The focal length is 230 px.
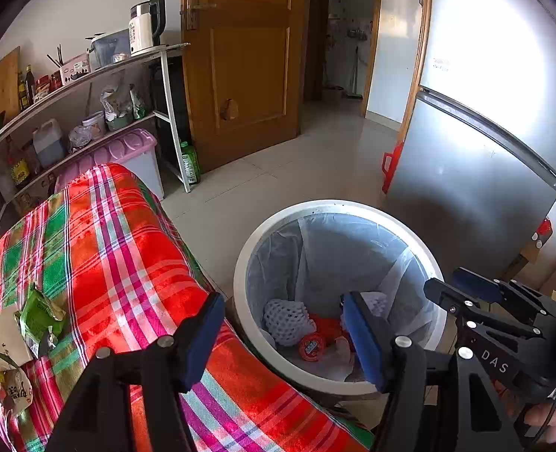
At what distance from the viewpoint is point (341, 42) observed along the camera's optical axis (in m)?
2.347

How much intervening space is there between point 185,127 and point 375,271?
111.2 cm

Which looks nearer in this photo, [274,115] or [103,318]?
[103,318]

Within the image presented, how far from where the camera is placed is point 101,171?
0.978 ft

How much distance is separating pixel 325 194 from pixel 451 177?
68.7 cm

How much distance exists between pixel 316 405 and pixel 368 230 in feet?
0.801

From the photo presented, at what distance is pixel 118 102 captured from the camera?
0.783 m

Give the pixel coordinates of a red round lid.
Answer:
[311, 347]

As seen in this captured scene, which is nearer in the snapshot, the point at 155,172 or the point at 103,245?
the point at 103,245

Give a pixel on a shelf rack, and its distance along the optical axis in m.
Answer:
[168, 97], 0.753 m

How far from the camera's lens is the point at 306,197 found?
3.637ft

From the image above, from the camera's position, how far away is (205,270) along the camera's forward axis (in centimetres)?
79.2

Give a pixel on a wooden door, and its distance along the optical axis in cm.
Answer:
(249,53), 95.7 cm

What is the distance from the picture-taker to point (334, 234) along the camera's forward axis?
325 mm

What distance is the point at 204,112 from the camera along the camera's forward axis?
1.013 m

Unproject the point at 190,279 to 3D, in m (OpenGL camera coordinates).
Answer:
(-0.074, -0.045, -0.182)

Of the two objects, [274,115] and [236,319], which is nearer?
[236,319]

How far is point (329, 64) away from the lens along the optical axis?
7.950ft

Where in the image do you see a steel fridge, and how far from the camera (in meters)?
[473, 166], 0.406 meters

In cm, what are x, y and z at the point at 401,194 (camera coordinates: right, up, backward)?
(38.0, 10.2, -63.2)

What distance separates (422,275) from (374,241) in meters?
0.089

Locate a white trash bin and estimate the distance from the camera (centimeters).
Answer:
(249, 248), 25.0 centimeters

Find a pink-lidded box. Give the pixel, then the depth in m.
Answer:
(126, 147), 0.830 m
